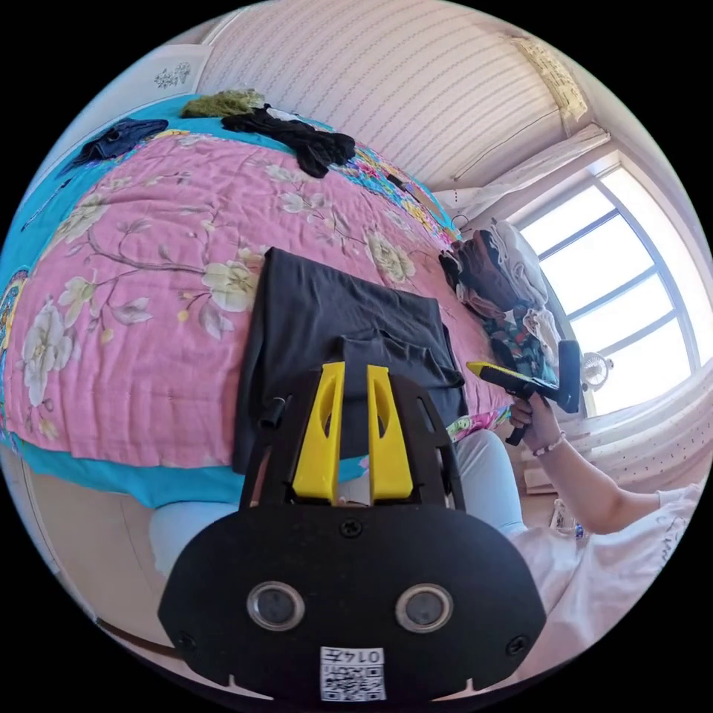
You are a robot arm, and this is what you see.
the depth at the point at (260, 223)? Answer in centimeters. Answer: 27.7 centimeters
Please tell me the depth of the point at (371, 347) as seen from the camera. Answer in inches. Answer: 12.3 inches
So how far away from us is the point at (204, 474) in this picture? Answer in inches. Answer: 6.3 inches
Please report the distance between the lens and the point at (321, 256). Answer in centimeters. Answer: 34.6 centimeters
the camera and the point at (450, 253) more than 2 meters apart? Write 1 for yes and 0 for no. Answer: 0
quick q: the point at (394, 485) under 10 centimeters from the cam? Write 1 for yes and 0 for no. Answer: 1
